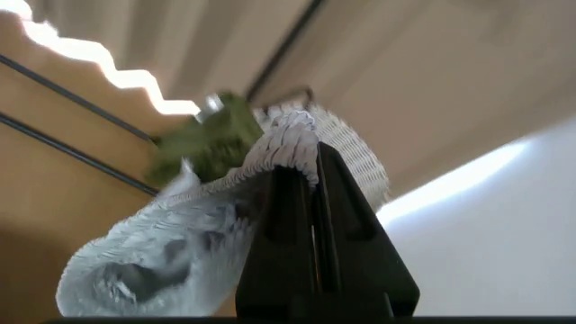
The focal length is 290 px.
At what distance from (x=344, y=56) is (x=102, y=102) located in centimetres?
70.1

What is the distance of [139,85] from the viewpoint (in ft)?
3.007

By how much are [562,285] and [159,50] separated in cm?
122.4

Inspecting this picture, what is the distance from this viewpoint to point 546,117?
76.8cm

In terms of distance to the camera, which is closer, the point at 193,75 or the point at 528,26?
the point at 528,26

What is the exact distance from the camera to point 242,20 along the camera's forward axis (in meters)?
0.784

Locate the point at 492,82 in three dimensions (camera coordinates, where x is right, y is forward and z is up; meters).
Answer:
(0.539, 0.764, 0.214)

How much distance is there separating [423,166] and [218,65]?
2.483 ft

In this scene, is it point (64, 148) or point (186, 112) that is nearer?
point (64, 148)

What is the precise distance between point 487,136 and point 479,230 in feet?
0.905

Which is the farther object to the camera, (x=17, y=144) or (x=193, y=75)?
(x=193, y=75)

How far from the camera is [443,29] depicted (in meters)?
0.731

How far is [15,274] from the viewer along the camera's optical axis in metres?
0.590

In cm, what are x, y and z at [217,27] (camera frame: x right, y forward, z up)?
(-19.1, 80.9, 37.7)

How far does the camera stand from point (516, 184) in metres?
0.804

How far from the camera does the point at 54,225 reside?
0.642 meters

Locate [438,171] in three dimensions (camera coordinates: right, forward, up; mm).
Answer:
(521, 1005, -25)

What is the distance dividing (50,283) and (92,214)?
6.19 inches

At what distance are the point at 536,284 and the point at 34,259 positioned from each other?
1.126 metres

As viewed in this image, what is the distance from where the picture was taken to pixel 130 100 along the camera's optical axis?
2.869 feet

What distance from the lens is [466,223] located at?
2.823 feet
